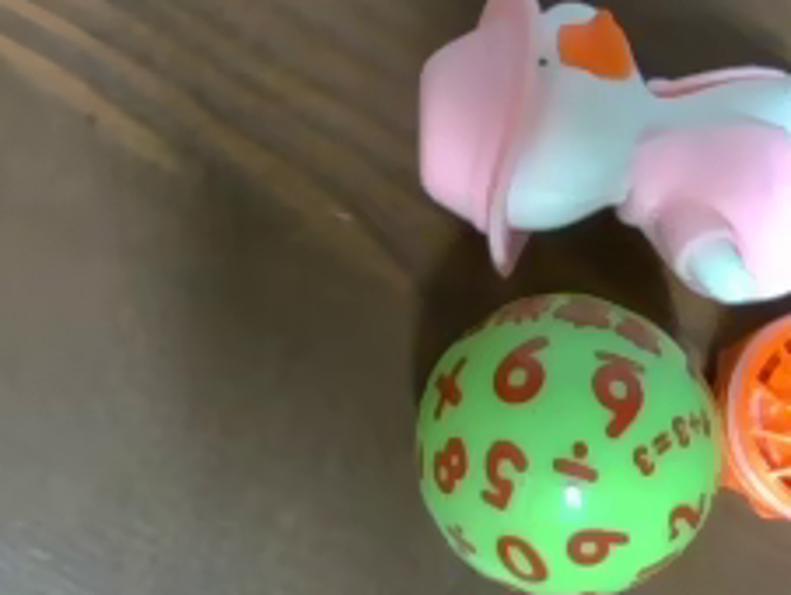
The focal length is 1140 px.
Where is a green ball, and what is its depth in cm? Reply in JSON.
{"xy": [572, 449], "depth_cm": 22.0}
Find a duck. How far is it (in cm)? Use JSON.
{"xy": [631, 138], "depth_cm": 25.3}
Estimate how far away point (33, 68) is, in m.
0.280
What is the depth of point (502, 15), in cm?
25.4
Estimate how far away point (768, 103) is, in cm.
25.4
